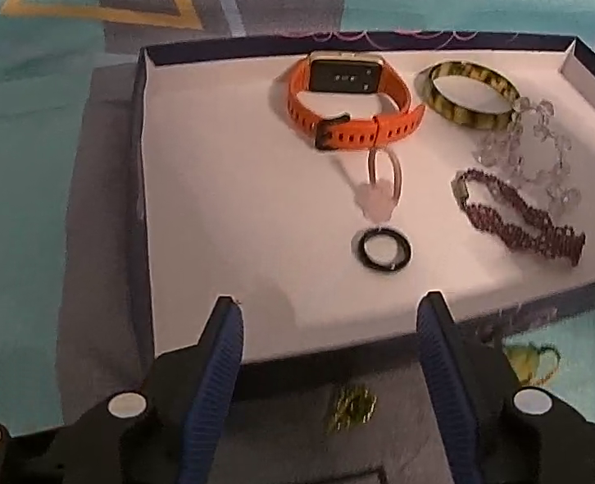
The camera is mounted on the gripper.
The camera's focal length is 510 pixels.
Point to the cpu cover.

This photo doesn't show any cpu cover.

Can you see the white tray? Write 1 for yes and 0 for no.

1

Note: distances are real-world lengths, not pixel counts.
Measure pixel (498, 34) to pixel (545, 450), straight line. Round it. Reply in plain English.

The direct distance between pixel (498, 34) and pixel (545, 450) works out to 29 centimetres.

i need the depth for pixel (509, 68)
Round it. Reply in plain English.

From the viewpoint of this photo, pixel (509, 68) is 31 centimetres away.

